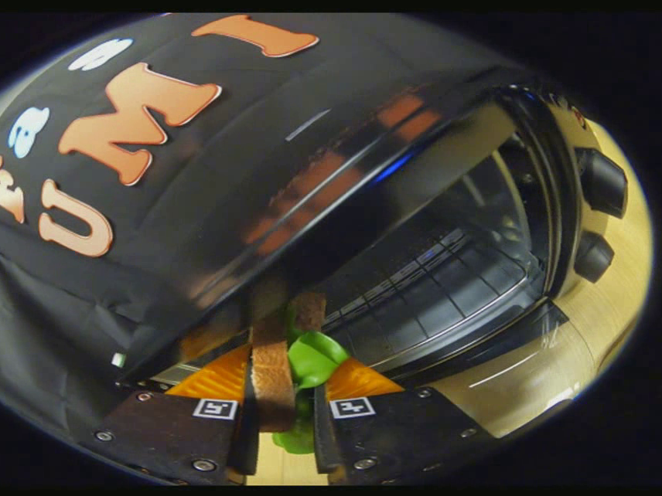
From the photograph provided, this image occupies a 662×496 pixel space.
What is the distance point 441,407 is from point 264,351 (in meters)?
0.079

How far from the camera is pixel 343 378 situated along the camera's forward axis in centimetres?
9.3

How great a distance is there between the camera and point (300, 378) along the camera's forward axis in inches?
3.71

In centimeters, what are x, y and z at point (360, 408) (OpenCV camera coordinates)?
(1.2, 5.8, 6.6)

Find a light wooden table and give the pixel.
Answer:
(618, 296)

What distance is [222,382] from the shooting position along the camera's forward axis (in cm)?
8.3

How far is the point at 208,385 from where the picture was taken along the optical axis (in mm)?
79

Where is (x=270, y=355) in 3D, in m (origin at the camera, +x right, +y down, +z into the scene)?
(-0.025, 0.054, 0.100)

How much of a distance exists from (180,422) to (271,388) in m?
0.045

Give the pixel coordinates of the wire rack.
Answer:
(439, 280)

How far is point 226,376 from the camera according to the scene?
0.289ft

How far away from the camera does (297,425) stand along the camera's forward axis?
0.085 meters

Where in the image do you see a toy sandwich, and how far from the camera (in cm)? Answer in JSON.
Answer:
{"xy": [274, 373], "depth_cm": 9.2}

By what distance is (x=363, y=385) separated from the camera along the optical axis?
0.086 m

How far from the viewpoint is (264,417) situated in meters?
0.081

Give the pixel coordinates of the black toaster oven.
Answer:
[370,179]
